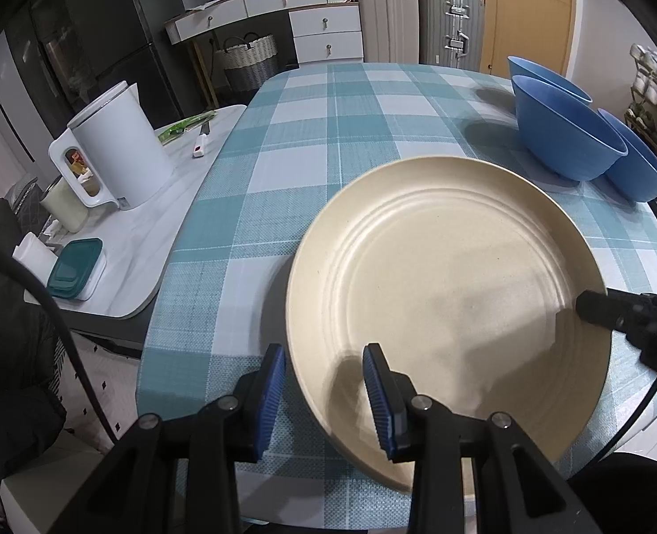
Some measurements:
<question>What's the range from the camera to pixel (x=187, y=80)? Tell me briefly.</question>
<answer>The camera is separated from pixel (x=187, y=80) by 126.1 centimetres.</answer>
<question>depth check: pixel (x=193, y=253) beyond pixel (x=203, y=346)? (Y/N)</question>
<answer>Y</answer>
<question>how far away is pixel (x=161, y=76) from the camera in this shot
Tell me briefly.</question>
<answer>The distance between the lens and pixel (x=161, y=76) is 106.4 centimetres.</answer>
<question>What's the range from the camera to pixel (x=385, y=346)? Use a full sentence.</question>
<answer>The distance from the camera to pixel (x=385, y=346) comes out to 14.0 centimetres.</answer>
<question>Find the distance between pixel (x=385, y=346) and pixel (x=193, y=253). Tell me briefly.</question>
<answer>distance from pixel (x=385, y=346) to pixel (x=193, y=253) is roughly 17.4 centimetres</answer>
